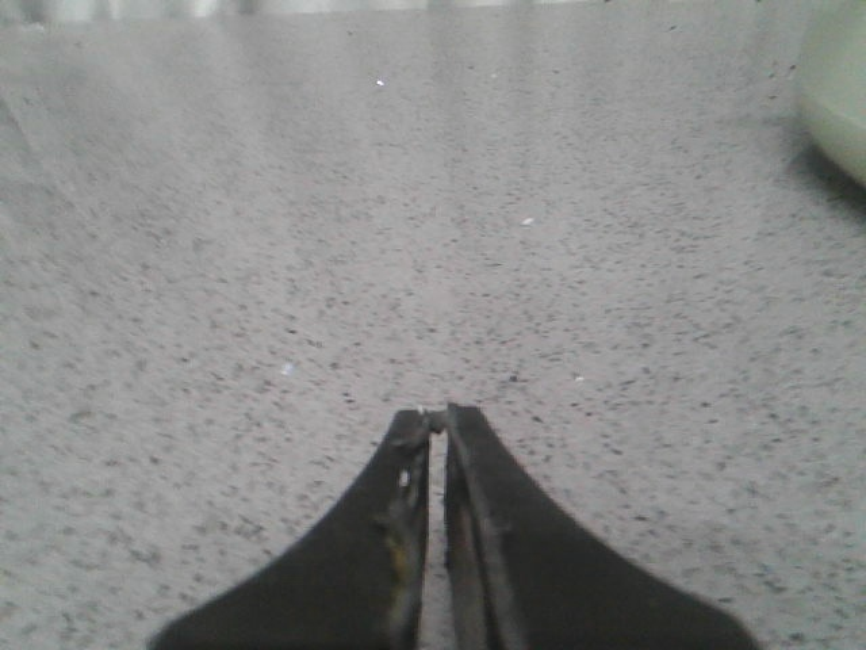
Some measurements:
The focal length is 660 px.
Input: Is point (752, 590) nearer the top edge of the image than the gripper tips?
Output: No.
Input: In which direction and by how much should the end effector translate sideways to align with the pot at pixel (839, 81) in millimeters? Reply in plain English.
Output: It's 152 mm to the right.
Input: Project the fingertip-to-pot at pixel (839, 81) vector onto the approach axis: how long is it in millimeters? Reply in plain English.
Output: 160 mm ahead.
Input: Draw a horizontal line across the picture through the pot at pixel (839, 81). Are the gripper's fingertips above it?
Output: No.
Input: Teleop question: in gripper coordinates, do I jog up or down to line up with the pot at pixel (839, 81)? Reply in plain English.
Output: You'd move up.
